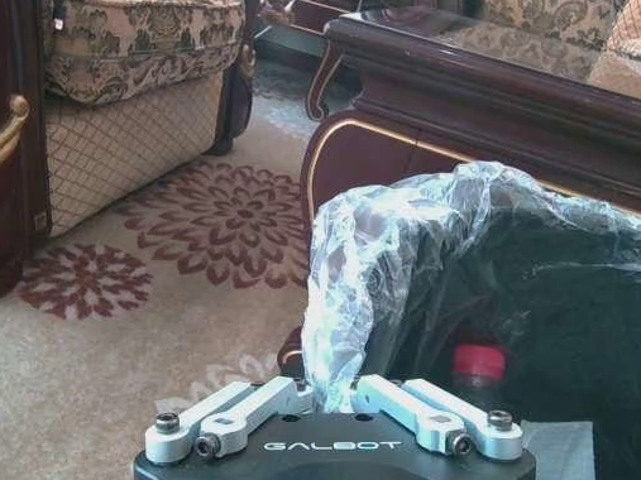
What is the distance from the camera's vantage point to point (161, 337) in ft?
2.50

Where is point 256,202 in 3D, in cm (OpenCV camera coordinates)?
(-16.1, -9.2, 124.0)

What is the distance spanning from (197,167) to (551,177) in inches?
38.99

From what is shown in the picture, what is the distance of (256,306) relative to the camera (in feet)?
2.92

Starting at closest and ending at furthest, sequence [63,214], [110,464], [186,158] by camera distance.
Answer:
1. [110,464]
2. [63,214]
3. [186,158]

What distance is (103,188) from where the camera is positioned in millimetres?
924

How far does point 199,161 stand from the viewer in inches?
53.65

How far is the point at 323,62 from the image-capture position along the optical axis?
6.068 ft

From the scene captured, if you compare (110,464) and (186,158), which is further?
(186,158)

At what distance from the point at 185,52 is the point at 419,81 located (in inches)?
21.75

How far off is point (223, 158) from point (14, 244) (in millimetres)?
754

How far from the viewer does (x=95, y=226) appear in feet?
3.22

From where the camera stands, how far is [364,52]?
19.87 inches

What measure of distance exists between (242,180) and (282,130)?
1.576 ft

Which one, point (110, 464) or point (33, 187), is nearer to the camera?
point (110, 464)

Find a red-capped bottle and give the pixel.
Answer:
(481,366)

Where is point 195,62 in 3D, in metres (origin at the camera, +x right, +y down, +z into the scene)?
(-0.243, -0.344, 0.961)

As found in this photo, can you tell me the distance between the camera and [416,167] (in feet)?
1.87
